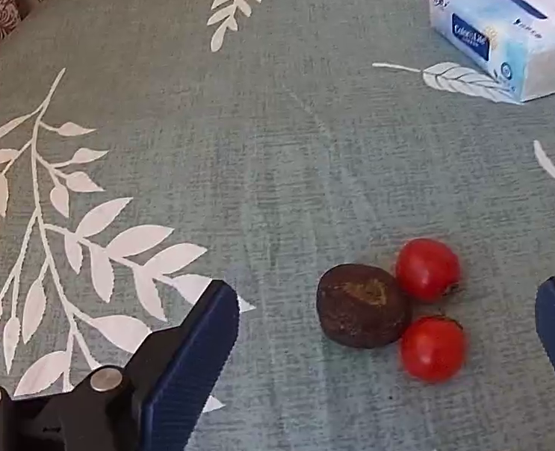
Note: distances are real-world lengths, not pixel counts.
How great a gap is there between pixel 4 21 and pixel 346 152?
0.458m

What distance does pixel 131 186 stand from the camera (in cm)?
26.5

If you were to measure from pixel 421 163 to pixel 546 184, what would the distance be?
2.98 inches

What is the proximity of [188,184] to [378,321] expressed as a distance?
0.450 ft

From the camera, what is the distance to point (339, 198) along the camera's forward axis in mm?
245

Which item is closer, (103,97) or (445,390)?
(445,390)

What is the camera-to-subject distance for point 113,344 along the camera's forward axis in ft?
0.674

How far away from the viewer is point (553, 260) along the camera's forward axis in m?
0.201

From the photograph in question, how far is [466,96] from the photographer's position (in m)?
0.285

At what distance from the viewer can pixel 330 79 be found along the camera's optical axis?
311mm

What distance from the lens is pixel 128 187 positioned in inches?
10.44

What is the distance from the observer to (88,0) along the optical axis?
42.4 centimetres

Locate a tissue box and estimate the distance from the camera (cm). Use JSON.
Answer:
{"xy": [516, 41], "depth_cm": 25.3}

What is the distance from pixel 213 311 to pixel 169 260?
136mm

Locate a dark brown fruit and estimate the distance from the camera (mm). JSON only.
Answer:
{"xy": [363, 304], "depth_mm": 183}

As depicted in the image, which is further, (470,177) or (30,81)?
(30,81)

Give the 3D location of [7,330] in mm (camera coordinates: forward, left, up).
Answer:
(212, 147, -59)

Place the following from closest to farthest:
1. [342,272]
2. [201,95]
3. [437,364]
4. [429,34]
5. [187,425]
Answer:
[187,425] < [437,364] < [342,272] < [201,95] < [429,34]

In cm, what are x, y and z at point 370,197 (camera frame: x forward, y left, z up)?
(24.3, -5.0, 1.5)
